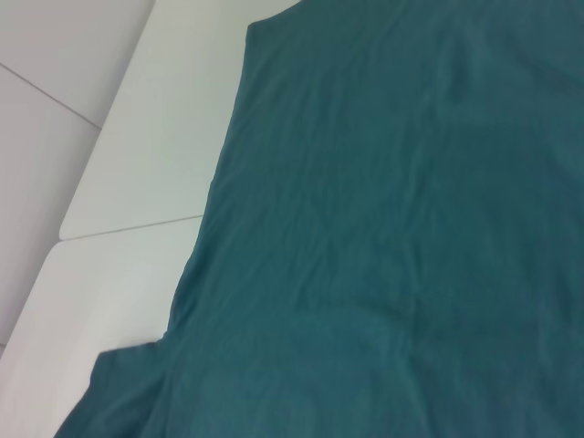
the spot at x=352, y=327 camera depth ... 408 mm
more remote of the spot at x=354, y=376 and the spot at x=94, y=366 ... The spot at x=94, y=366
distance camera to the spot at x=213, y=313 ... 513 mm
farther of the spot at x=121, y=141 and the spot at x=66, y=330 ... The spot at x=121, y=141
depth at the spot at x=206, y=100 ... 735 mm
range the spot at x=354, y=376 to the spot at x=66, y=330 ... 449 mm
